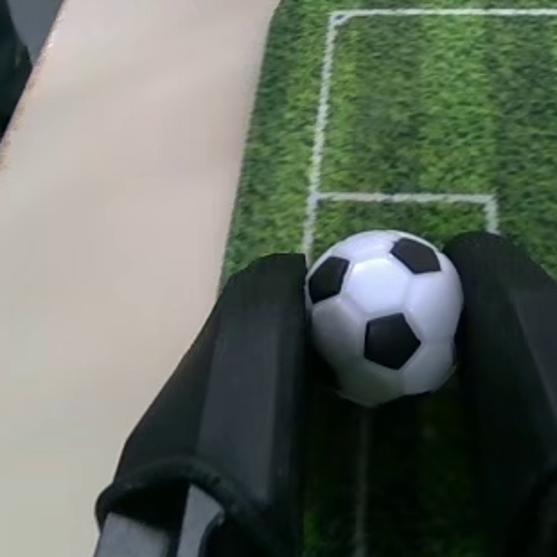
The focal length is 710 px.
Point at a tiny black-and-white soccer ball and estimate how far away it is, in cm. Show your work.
Position in the image: (385, 317)
Opposite edges: (366, 232), (407, 394)
Apparent span = sqrt((407 - 366)^2 + (394 - 232)^2) = 167 px
Physical span ≈ 2.0 cm
Distance = focal length * physical span / apparent span = 710 * 2.0 / 167 = 8.5 cm
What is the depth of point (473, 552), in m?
0.08
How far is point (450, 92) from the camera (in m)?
0.13
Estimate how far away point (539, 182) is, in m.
0.11
